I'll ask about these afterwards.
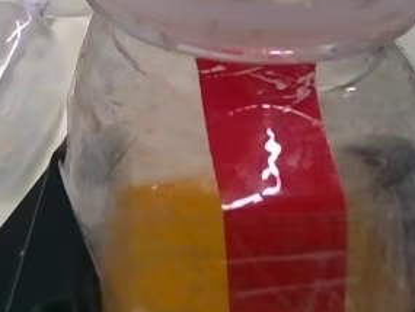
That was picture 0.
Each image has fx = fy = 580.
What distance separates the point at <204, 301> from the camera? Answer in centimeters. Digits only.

6.1

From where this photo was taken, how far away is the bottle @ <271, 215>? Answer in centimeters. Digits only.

5.7

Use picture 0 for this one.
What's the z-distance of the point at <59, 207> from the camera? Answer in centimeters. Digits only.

6.9

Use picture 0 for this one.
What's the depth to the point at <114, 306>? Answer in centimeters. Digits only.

6.5

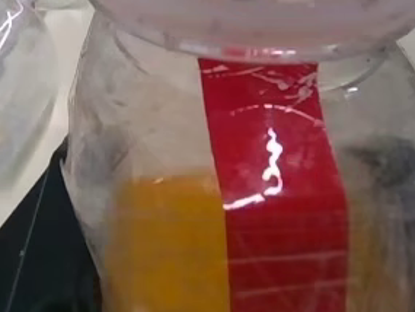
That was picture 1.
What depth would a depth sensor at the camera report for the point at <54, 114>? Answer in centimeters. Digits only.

30.7

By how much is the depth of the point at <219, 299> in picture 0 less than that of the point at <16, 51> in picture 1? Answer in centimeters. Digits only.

21.6

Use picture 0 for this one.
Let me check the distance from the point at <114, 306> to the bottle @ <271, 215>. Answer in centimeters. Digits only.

2.1

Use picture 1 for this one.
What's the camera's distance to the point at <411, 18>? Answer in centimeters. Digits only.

6.3

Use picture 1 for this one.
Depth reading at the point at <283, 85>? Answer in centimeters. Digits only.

6.1

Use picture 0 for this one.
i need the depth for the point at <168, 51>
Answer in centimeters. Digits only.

6.0

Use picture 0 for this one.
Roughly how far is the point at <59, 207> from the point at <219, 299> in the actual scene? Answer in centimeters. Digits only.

2.2

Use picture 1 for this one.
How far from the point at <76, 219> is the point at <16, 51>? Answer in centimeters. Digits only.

23.2

